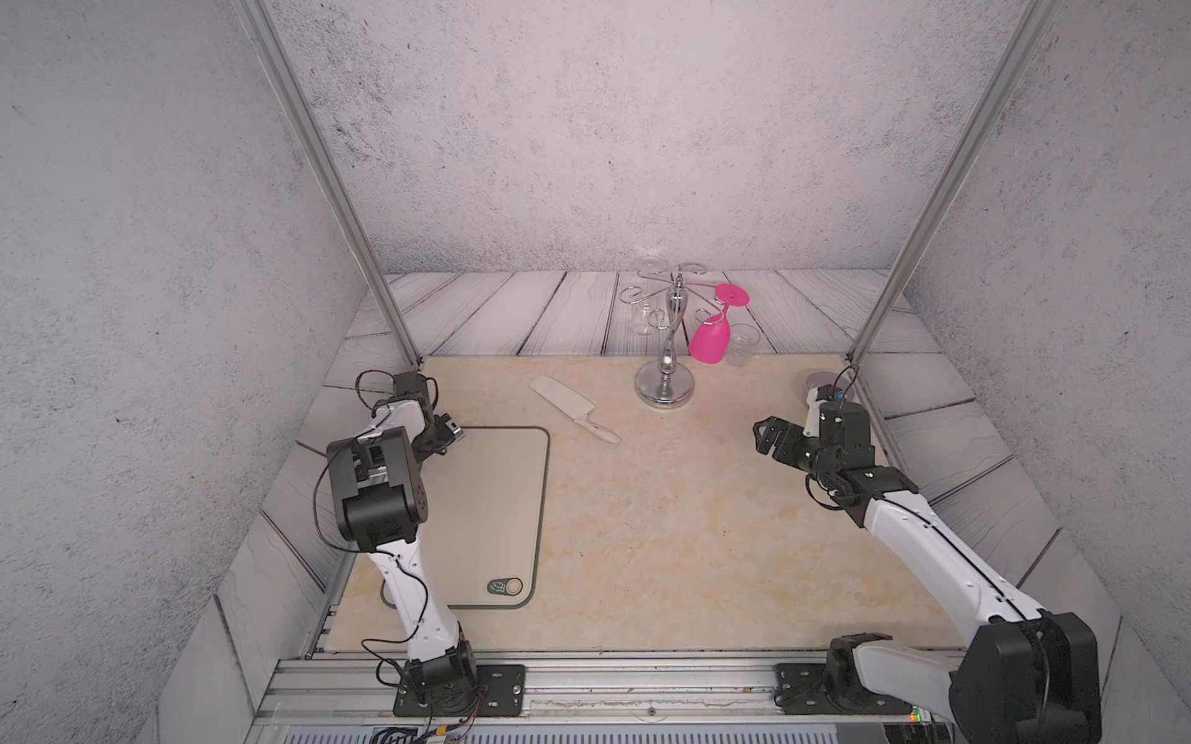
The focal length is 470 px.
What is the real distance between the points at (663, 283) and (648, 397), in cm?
30.0
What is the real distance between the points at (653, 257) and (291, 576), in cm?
92.7
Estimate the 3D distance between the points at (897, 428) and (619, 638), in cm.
80.8
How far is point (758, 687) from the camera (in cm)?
75.6
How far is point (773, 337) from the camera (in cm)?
123.7
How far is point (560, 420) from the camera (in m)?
1.110
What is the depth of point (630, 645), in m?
0.796
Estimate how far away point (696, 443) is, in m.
1.064
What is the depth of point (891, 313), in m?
1.124
